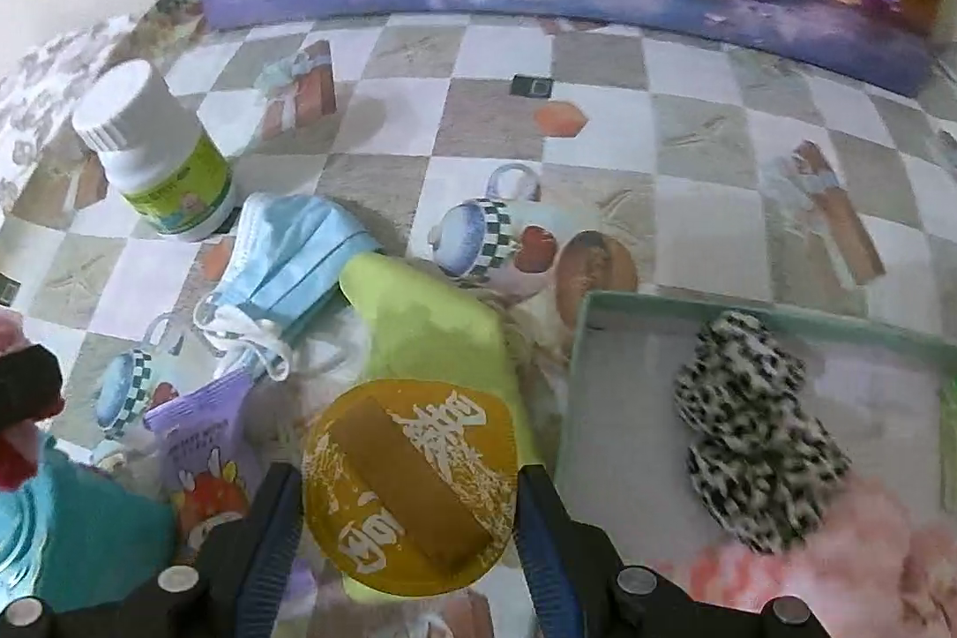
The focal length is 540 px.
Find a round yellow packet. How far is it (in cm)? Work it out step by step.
Pixel: (461, 430)
Opposite edges: (410, 380), (410, 596)
Size in the image = 596 − 380 = 216 px
Actual size ≈ 4.9 cm
Distance = focal length × actual size ÷ size in the image = 540 × 4.9 ÷ 216 = 12.2 cm
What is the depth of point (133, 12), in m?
0.489
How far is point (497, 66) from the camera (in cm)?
31.6
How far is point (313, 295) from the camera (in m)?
0.253
